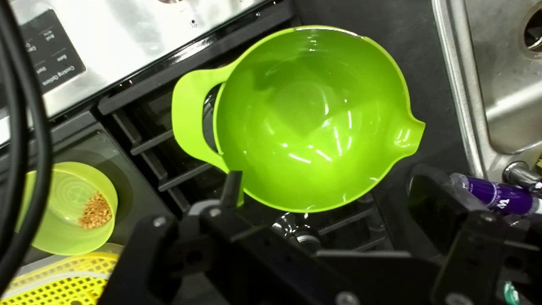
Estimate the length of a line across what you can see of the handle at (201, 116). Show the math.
Actual size ≈ 8.6 cm
Edges: (198, 159), (205, 69)
Size in pixels = √((205 - 198)² + (159 - 69)²) = 90 px
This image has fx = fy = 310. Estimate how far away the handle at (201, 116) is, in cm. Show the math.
Distance = focal length · actual size / size in pixels = 310 · 8.6 / 90 = 29.6 cm
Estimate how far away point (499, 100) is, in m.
0.616
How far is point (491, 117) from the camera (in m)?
0.615
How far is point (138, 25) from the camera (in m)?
0.361
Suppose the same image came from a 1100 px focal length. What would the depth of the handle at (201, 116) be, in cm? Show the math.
Distance = focal length · actual size / size in pixels = 1100 · 8.6 / 90 = 105.1 cm
